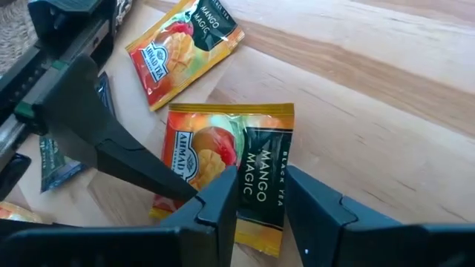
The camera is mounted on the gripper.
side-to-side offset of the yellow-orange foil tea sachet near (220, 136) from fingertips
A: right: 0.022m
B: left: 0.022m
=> B
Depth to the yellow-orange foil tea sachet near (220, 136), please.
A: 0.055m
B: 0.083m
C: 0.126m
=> C
